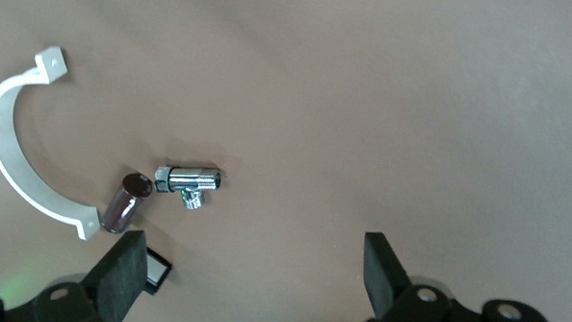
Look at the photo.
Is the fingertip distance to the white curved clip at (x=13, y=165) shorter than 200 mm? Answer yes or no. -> No
